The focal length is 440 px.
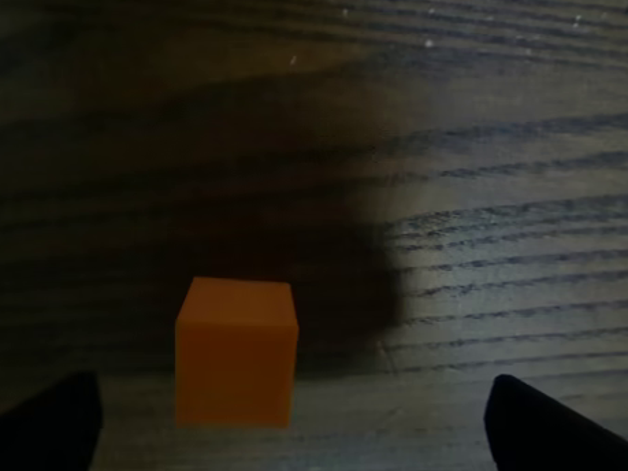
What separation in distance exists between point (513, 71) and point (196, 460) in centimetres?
13.7

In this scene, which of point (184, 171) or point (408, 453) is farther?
point (408, 453)

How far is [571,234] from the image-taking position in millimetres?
125

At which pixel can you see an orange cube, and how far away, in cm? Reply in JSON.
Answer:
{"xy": [236, 349], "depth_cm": 9.3}

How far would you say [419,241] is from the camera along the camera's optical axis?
0.394 feet

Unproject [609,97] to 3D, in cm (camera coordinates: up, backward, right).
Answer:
(3.5, -11.7, 7.5)

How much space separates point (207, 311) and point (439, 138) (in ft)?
0.234

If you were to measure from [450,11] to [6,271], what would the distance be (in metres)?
0.128

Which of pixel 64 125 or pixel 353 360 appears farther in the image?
pixel 353 360

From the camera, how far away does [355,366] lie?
0.127 meters

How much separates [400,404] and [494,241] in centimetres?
5.4

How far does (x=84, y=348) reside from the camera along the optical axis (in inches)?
4.58

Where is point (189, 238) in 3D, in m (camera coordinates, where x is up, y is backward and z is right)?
(-0.001, -0.113, -0.032)

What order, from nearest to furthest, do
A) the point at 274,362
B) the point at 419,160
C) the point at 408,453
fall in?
the point at 274,362, the point at 419,160, the point at 408,453

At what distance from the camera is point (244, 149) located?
0.357 ft

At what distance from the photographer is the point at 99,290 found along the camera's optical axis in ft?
0.371

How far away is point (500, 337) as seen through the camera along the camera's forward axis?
13.0cm

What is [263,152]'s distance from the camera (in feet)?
0.360
